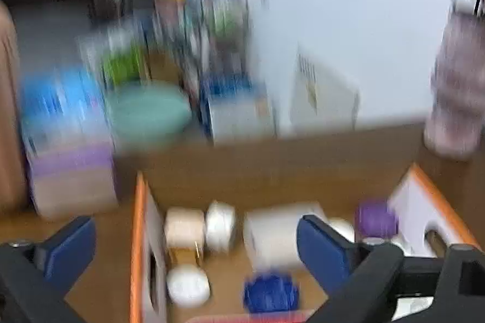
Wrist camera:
Q1. For the blue ridged cap and the white round jar near (221, 225), whose distance to the camera is larger? Answer in a sentence.
A1. The white round jar is further.

Q2. Width of the cream jar near (184, 226) greater than 6 centimetres?
A2. No

Q3. I'd like to know the distance between the open tray near (138, 249) and the purple jar near (377, 218). [cm] Answer in a sentence.
A3. That's roughly 28.5 centimetres.

Q4. Let me know the depth of the cream jar near (184, 226). [cm] Tell me briefly.
A4. 41.4 centimetres or so.

Q5. Kindly provide the distance between the white box near (275, 233) and the cream jar near (184, 226). [cm] Answer in a sentence.
A5. My estimate is 9.3 centimetres.

